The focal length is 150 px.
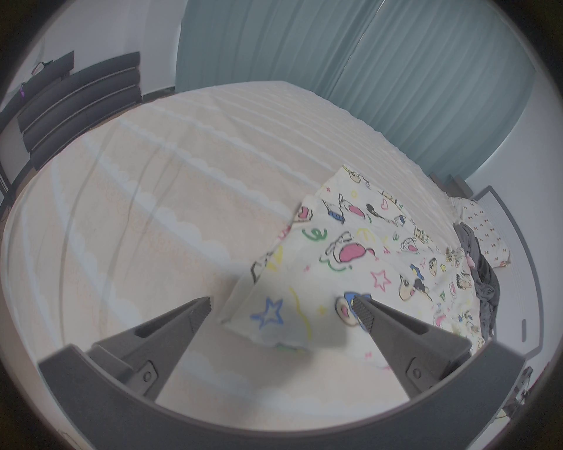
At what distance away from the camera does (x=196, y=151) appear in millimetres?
175

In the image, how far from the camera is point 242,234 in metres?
0.136

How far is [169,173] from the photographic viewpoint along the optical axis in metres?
0.143

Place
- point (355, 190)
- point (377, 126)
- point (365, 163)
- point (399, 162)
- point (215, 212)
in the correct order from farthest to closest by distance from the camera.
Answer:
point (377, 126) → point (399, 162) → point (365, 163) → point (355, 190) → point (215, 212)

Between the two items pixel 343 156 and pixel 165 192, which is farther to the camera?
pixel 343 156

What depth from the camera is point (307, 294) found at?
11.2 cm

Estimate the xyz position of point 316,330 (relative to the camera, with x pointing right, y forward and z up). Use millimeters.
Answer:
(26, 97, -78)

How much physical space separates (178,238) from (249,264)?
0.064 meters

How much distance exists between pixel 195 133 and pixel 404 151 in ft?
5.257

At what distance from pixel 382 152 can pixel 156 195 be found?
0.740 metres

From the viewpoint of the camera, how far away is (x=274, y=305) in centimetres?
10.0

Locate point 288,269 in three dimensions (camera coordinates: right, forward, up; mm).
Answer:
(6, 120, -36)

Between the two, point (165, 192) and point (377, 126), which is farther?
point (377, 126)

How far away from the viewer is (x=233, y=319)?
0.091m

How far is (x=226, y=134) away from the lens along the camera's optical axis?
0.217 metres

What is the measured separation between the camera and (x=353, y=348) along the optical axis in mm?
87

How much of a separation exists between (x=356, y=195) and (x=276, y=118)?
0.867 ft

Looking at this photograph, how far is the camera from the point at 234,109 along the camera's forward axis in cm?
28.8

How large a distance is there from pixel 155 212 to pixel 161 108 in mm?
288

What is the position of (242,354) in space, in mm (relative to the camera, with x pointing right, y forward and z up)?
(-25, 80, -86)

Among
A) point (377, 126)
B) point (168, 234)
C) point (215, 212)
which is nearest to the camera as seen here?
point (168, 234)

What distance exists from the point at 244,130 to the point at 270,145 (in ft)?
0.195
